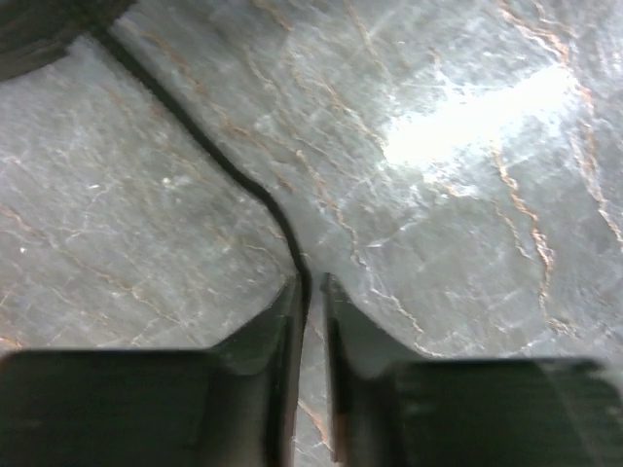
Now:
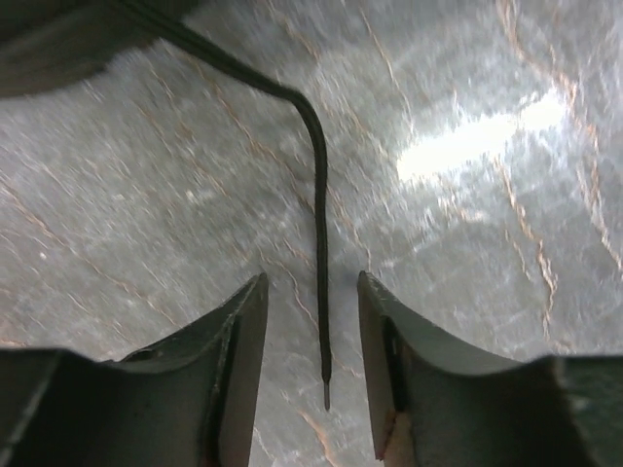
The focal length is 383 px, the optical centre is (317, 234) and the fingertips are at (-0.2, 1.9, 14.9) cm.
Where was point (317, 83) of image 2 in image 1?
[289, 56]
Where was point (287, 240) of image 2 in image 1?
[269, 224]
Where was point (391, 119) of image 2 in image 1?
[370, 91]
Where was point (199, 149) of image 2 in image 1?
[171, 132]
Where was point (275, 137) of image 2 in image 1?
[250, 116]
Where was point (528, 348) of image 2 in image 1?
[524, 327]
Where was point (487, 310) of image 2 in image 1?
[480, 289]
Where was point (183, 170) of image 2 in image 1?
[157, 156]
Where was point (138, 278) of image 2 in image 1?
[121, 269]
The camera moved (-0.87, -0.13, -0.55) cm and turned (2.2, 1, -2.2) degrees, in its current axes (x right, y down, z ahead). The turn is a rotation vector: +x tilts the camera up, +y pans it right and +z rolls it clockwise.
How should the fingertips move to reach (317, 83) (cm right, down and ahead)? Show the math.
Same point in image 1: (289, 56)
Lens distortion: small
Corrected for the turn = (289, 56) rotated by (-2.2, -1, 2.2) degrees = (289, 72)
Shift in x = 289 - 317 = -28 px
Pixels from centre = 289 - 317 = -28 px
Depth = (focal length * move right - pixels from centre * move ahead) / shift = (383 * (-0.87) - (-28) * (-0.55)) / (-28) = (-333.21 - 15.4) / (-28) = -348.61 / (-28) = 12.5 cm
Right of the camera = (x - centre x) * depth / focal length = (317 - 317) * 12.5 / 383 = 0.0 cm
Down from the camera = (y - centre y) * depth / focal length = (83 - 234) * 12.5 / 383 = -4.9 cm
From the fingertips = (right, down, depth) - fingertips = (0.0, -4.9, 12.5) - (-0.2, 1.9, 14.9) = (0.2, -6.8, -2.4) cm
Between the fingers? no
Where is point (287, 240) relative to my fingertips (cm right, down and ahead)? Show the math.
Same point in image 1: (269, 224)
Lens distortion: small
Corrected for the turn = (269, 224) rotated by (-2.2, -1, 2.2) degrees = (262, 237)
Shift in x = 262 - 287 = -25 px
Pixels from centre = 262 - 317 = -55 px
Depth = (focal length * move right - pixels from centre * move ahead) / shift = (383 * (-0.87) - (-55) * (-0.55)) / (-25) = (-333.21 - 30.25) / (-25) = -363.46 / (-25) = 14.5 cm
Right of the camera = (x - centre x) * depth / focal length = (287 - 317) * 14.5 / 383 = -1.1 cm
Down from the camera = (y - centre y) * depth / focal length = (240 - 234) * 14.5 / 383 = 0.2 cm
From the fingertips = (right, down, depth) - fingertips = (-1.1, 0.2, 14.5) - (-0.2, 1.9, 14.9) = (-0.9, -1.7, -0.4) cm
Between the fingers? maybe
